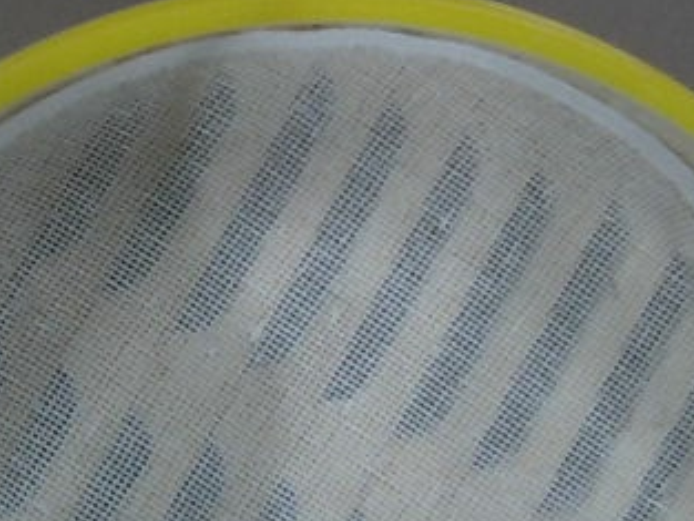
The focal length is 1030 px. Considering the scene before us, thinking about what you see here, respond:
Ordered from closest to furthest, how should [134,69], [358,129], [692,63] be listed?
[134,69] → [358,129] → [692,63]

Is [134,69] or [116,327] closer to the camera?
[134,69]

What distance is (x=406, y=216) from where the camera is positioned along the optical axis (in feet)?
0.650

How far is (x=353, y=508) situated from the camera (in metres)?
0.202

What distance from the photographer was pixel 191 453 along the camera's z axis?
198mm

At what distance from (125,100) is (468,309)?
7.6 centimetres

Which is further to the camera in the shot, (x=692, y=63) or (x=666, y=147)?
(x=692, y=63)

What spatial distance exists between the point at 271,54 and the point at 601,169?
6.5 cm

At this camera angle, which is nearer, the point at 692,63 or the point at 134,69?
the point at 134,69

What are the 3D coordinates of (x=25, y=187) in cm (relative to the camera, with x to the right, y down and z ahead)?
(-5.9, -1.3, 18.6)

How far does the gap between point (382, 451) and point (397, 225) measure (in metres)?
0.044

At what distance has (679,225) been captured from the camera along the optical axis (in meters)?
0.195

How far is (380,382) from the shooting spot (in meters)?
0.201

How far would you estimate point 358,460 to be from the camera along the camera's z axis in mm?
202

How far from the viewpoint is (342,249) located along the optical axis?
198mm

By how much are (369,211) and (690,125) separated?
6.0 cm

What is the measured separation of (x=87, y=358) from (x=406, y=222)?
66mm

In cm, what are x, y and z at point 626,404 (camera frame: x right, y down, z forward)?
(5.4, 2.8, 20.5)

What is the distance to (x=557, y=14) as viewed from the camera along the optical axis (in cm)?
22.3

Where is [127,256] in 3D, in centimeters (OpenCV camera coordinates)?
(-4.2, -0.1, 19.4)

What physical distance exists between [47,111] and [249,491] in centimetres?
8.2

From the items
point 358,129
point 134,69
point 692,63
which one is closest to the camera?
point 134,69

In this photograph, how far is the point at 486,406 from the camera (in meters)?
0.203
